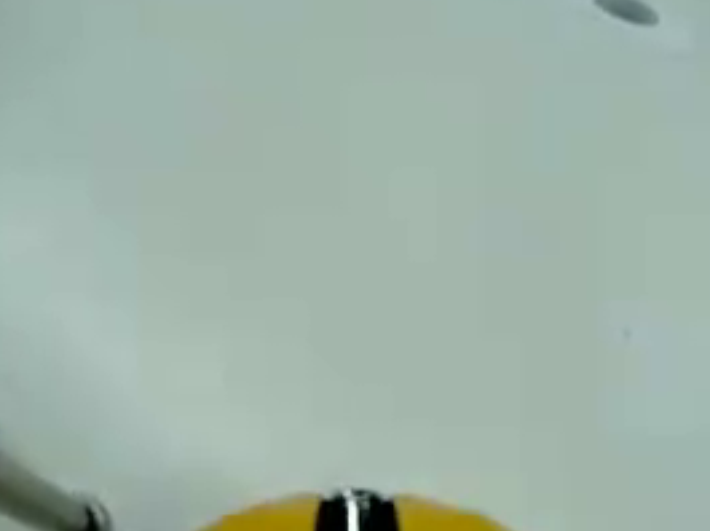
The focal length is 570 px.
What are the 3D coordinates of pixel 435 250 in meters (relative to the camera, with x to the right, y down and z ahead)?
(0.024, -0.004, 0.170)

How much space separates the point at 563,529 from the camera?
0.118 m

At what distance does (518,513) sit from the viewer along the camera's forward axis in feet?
0.399

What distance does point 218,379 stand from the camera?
0.476ft

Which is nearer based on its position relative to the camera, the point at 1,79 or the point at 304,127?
the point at 304,127

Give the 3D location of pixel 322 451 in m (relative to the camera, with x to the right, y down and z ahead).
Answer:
(-0.008, 0.046, 0.133)

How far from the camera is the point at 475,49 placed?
0.239 metres

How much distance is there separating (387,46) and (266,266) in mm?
129

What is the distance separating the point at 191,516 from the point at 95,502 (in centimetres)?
2.6

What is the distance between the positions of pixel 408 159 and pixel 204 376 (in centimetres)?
10.2

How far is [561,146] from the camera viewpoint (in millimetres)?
199

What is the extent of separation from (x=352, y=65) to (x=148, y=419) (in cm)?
16.6

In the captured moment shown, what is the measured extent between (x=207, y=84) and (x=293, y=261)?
104 millimetres

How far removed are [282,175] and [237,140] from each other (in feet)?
0.088

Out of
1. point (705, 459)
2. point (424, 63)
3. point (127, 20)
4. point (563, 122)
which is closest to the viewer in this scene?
point (705, 459)

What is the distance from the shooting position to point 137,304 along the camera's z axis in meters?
0.159

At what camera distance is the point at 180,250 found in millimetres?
171

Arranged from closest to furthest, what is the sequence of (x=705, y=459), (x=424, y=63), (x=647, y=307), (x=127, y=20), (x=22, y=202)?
(x=705, y=459) → (x=647, y=307) → (x=22, y=202) → (x=424, y=63) → (x=127, y=20)

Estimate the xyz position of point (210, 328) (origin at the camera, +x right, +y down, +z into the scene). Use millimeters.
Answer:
(-41, 18, 154)

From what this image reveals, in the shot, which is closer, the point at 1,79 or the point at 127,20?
the point at 1,79

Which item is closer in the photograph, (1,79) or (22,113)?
(22,113)

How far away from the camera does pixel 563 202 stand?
0.182 meters

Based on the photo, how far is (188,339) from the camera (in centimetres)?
15.2
